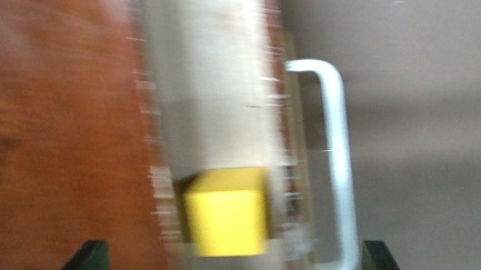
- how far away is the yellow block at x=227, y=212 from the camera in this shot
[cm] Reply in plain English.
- About 29.9 cm.
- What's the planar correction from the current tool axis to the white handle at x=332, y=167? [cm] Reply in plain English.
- Go 8.4 cm to the right and 4.8 cm down.
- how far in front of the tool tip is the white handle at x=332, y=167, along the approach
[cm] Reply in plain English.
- 29.4 cm in the pointing direction.
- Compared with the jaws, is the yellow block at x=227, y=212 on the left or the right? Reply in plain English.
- The answer is left.
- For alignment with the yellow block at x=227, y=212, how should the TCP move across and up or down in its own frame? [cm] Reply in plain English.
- Aligning the claw with the yellow block at x=227, y=212 in the gripper's own frame takes 1.5 cm to the left and 3.6 cm down.
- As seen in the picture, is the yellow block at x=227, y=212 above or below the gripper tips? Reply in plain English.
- In the picture, the yellow block at x=227, y=212 is above the gripper tips.
